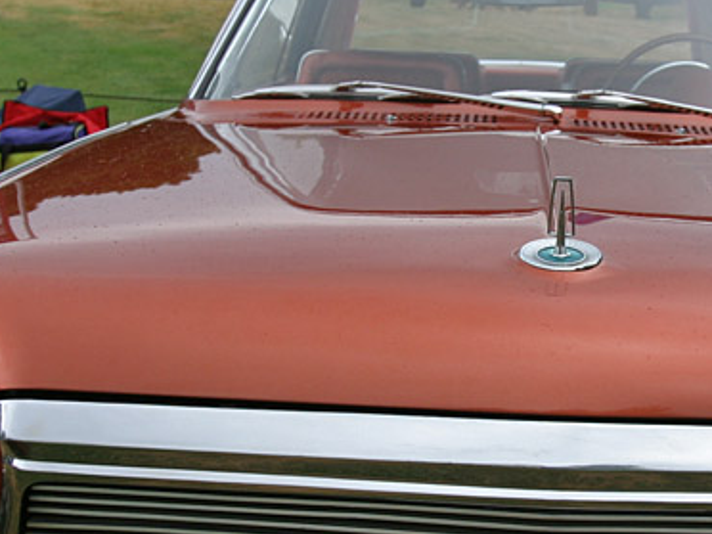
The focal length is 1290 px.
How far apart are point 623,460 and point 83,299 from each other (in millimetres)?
700

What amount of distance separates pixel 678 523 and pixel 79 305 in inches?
31.0

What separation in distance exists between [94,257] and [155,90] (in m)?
13.0

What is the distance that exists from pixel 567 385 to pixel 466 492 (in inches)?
6.9

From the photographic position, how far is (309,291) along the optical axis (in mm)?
1649

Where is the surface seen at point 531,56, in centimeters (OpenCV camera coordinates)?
(43, -51, 316)

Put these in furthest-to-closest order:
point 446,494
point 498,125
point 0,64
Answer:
point 0,64 → point 498,125 → point 446,494

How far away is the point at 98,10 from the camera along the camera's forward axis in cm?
2728

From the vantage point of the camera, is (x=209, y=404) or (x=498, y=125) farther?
(x=498, y=125)

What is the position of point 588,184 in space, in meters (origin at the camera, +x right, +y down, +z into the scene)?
(0.37, -0.13, 2.06)

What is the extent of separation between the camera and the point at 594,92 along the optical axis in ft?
8.92

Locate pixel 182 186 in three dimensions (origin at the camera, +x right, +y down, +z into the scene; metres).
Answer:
(-0.27, -0.13, 2.12)

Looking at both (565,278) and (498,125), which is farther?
(498,125)

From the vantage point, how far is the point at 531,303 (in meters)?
1.59

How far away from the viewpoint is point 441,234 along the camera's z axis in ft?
5.87

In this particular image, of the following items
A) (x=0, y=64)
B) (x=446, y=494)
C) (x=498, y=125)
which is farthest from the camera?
(x=0, y=64)

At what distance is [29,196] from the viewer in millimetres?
2142

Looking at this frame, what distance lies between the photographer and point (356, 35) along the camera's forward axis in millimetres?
3133

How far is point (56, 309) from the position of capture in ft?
5.50

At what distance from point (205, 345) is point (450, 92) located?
4.19 ft

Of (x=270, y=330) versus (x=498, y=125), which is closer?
(x=270, y=330)

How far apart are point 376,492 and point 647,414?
13.3 inches

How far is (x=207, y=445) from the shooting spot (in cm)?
158
